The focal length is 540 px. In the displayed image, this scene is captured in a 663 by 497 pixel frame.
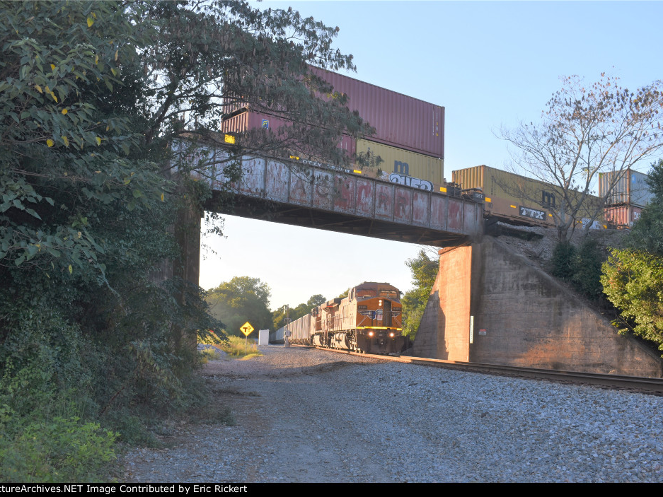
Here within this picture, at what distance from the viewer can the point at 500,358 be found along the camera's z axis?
28.1 meters

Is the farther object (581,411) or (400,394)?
(400,394)

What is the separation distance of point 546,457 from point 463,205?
2349 cm

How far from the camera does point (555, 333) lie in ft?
83.8

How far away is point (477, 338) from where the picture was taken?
98.1 feet

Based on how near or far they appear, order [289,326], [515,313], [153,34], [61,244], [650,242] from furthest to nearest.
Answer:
[289,326] → [515,313] → [650,242] → [153,34] → [61,244]

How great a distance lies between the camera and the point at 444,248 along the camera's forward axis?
34345 mm

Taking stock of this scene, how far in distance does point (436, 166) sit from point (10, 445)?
26.5m

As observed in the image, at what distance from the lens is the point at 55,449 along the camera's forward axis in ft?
19.8

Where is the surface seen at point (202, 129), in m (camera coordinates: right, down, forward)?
(-3.15, -2.89, 13.15)

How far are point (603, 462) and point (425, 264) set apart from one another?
48.2m

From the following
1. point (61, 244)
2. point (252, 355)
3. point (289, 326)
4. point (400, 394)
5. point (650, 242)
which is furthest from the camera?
point (289, 326)

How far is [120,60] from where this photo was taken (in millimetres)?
7819

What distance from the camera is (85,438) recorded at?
6349 millimetres

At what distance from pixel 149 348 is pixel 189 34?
251 inches

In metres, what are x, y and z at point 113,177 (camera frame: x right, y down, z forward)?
(-2.77, -0.91, 6.90)

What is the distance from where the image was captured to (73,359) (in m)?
8.28

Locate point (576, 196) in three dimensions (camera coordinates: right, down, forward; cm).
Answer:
(1423, -304, 3127)

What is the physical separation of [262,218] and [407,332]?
29.4m

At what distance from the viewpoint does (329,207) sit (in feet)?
82.4

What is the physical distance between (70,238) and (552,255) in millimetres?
29271

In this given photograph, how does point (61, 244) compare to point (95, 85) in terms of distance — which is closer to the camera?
point (61, 244)

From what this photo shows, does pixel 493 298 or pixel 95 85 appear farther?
pixel 493 298
